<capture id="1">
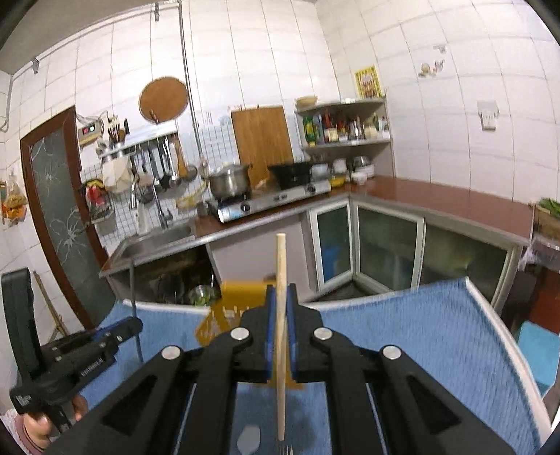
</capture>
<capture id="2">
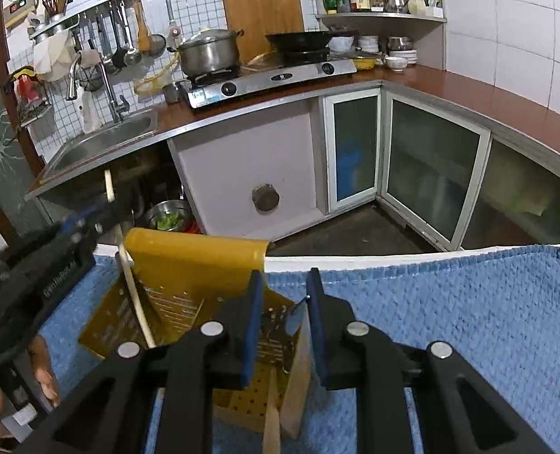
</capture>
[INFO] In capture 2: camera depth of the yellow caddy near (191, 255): 0.16 meters.
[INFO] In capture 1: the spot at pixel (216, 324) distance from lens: 0.34 meters.
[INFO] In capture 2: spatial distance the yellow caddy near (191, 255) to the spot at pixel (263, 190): 1.04 meters.
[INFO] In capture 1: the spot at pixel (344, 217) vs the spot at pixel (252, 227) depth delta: 0.28 meters.
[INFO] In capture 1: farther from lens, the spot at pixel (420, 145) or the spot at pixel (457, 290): The spot at pixel (420, 145).
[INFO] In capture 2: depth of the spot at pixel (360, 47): 1.31 meters.
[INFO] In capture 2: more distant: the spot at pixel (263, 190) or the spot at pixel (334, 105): The spot at pixel (263, 190).
